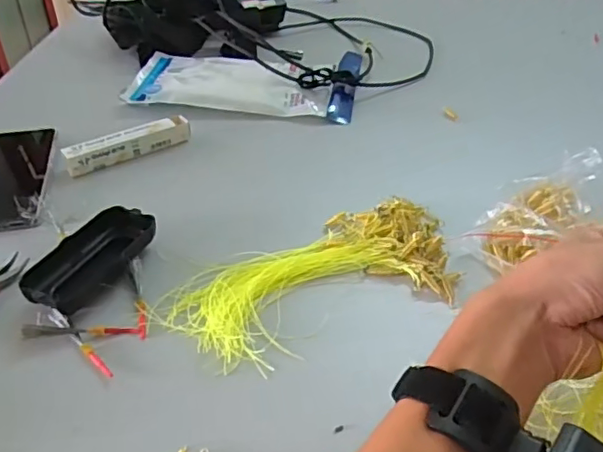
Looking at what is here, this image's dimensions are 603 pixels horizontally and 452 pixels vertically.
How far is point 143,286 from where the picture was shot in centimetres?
43.2

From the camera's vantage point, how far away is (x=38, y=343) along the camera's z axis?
0.39 meters

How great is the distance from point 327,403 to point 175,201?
334 mm

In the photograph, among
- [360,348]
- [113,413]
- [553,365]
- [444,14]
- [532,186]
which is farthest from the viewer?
[444,14]

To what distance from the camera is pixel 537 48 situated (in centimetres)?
92.2

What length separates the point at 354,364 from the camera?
384 millimetres

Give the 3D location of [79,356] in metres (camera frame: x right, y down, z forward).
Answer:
(-0.150, 0.088, 0.384)

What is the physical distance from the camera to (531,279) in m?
0.30

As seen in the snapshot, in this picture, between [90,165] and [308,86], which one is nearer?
[90,165]

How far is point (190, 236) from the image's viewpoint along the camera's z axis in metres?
0.64

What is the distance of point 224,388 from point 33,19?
2.23m

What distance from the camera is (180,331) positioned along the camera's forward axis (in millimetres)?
400

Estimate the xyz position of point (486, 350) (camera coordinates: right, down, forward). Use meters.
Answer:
(0.092, 0.062, 0.281)

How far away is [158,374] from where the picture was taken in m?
0.37

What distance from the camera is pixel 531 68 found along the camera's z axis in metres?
0.92

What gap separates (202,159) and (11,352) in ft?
1.00

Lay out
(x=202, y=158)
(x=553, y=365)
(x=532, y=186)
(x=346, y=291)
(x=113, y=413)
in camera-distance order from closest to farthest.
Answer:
(x=553, y=365)
(x=113, y=413)
(x=346, y=291)
(x=532, y=186)
(x=202, y=158)

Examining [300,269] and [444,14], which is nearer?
[300,269]

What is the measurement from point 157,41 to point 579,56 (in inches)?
25.21

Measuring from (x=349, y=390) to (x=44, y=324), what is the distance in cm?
21.6

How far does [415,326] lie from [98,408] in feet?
0.73

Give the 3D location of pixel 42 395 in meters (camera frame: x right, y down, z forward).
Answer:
(-0.165, 0.108, 0.360)

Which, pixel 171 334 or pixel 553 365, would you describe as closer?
pixel 553 365
